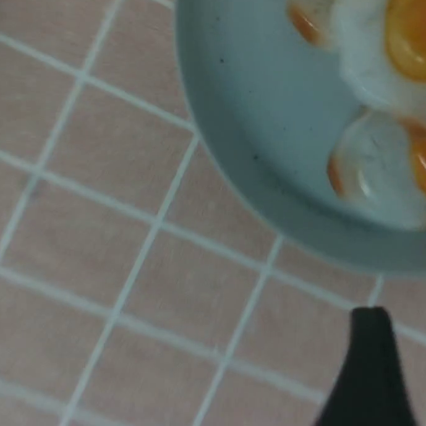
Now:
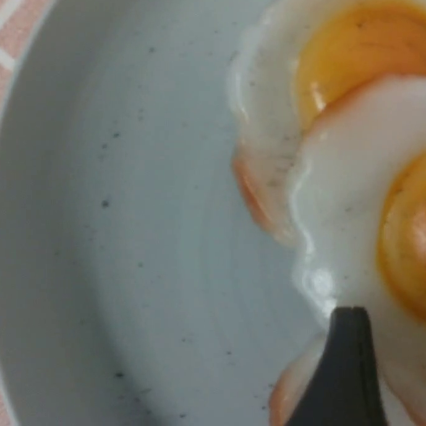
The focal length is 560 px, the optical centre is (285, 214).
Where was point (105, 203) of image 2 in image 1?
[221, 60]
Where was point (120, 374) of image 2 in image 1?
[256, 157]
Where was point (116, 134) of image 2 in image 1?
[218, 18]
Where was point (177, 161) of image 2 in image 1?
[255, 27]
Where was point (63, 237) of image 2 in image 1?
[204, 84]
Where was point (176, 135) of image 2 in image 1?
[251, 12]
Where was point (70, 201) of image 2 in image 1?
[202, 62]
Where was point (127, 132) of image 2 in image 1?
[223, 15]
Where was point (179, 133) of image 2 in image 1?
[252, 10]
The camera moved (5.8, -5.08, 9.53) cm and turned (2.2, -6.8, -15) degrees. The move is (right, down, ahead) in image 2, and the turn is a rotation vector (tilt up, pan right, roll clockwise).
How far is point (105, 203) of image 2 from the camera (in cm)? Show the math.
In image 1: (221, 60)
Lens distortion: small
Without the rotation = (221, 60) rotated by (-2.2, 6.8, 15) degrees = (326, 80)
Parallax in x = 326 - 105 = 221 px
Pixels from centre = 326 - 285 = 41 px
Depth = (focal length * move right - pixels from centre * move ahead) / parallax = (560 * 5.8 - 41 * 9.53) / 221 = (3248 - 390.73) / 221 = 2857.27 / 221 = 12.9 cm
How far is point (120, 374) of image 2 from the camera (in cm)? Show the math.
In image 1: (256, 157)
Lens distortion: small
Without the rotation = (256, 157) rotated by (-2.2, 6.8, 15) degrees = (335, 181)
Parallax in x = 335 - 120 = 215 px
Pixels from centre = 335 - 285 = 50 px
Depth = (focal length * move right - pixels from centre * move ahead) / parallax = (560 * 5.8 - 50 * 9.53) / 215 = (3248 - 476.5) / 215 = 2771.5 / 215 = 12.9 cm
